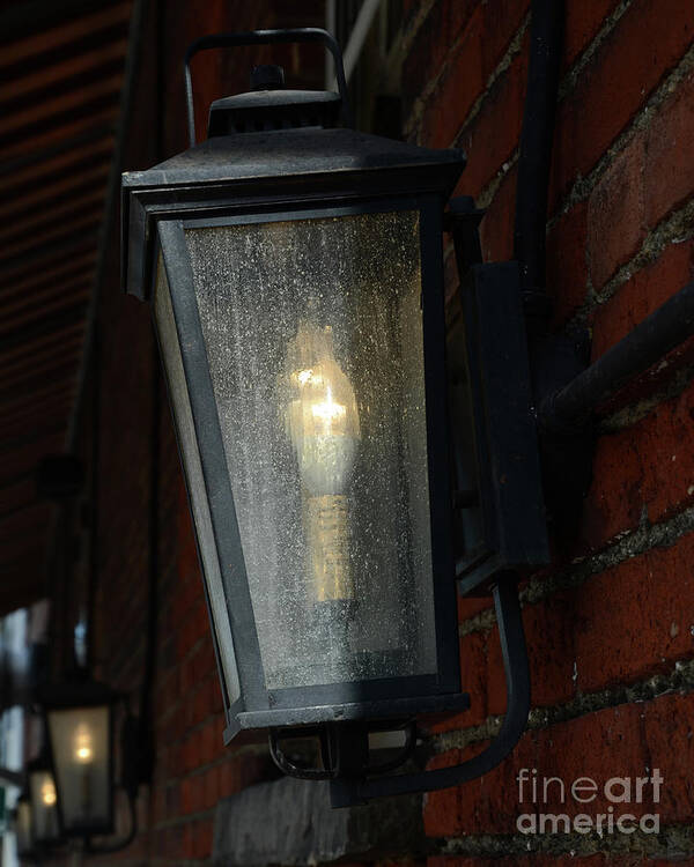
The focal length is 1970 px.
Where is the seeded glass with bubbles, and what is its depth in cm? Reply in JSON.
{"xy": [325, 436], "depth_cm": 106.1}
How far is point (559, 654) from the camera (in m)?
1.162
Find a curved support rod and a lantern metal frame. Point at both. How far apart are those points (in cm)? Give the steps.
Curved support rod: pixel (500, 741), depth ≈ 109.0 cm
Lantern metal frame: pixel (289, 197), depth ≈ 107.0 cm
Gap in the image plane ≈ 32.0 cm
Depth gap = 109.0 − 107.0 = 2.0 cm
Straight-line distance = √(gap in the image plane² + depth gap²) = √(32.0² + 2.0²) = 32.1 cm
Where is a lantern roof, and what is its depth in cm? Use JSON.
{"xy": [272, 178], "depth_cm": 106.4}
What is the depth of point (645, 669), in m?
1.029
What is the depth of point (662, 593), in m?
1.016
